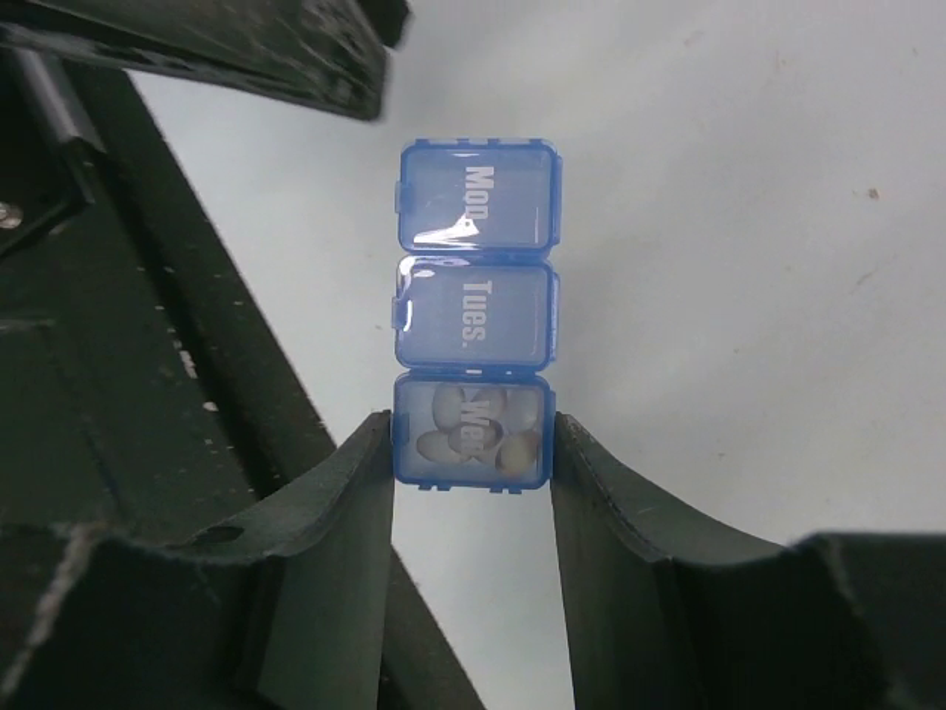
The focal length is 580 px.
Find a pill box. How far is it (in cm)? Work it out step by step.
Position in the image: (464, 429)
Edge pixels: (471, 485), (474, 375)
Size in the image = √((474 − 471)² + (485 − 375)²) = 110 px
True size ≈ 2.6 cm
Distance = focal length × true size ÷ size in the image = 580 × 2.6 ÷ 110 = 13.7 cm
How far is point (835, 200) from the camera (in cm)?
24.1
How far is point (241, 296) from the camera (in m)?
0.280
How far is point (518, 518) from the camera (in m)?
0.238
